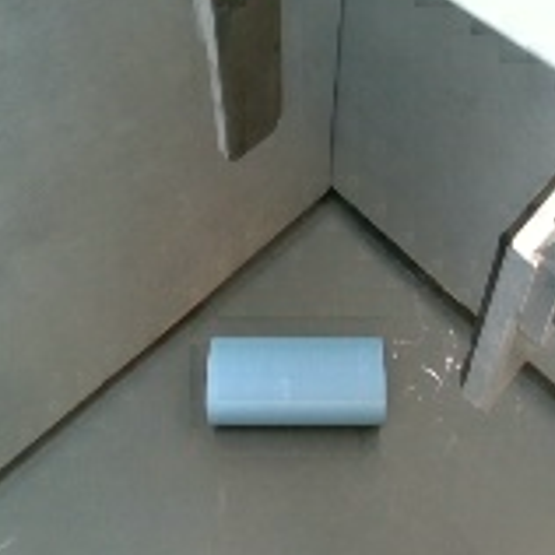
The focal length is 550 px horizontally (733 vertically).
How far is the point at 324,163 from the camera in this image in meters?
0.411

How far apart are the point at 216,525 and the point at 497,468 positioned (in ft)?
0.522

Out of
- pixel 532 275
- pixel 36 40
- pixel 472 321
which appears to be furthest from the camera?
pixel 472 321

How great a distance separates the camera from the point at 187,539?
288 mm

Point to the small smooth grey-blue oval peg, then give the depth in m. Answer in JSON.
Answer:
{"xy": [300, 381], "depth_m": 0.304}

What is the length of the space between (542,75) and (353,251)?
146mm

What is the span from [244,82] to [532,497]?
239mm

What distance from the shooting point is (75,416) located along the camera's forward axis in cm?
33.1

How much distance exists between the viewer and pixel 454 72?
0.365m

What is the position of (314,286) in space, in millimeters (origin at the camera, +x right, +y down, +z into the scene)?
(25, 5, 375)

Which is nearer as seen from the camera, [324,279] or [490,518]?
[490,518]

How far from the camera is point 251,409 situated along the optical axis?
0.304 m

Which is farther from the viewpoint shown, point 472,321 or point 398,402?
point 472,321

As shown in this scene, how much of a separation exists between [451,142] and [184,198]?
0.176 m

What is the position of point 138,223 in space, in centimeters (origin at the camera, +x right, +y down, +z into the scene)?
(-8.4, -2.4, 34.6)

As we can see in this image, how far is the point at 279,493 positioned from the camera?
299 millimetres

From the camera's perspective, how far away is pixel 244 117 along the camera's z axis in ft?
0.523

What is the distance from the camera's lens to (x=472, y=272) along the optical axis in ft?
1.138
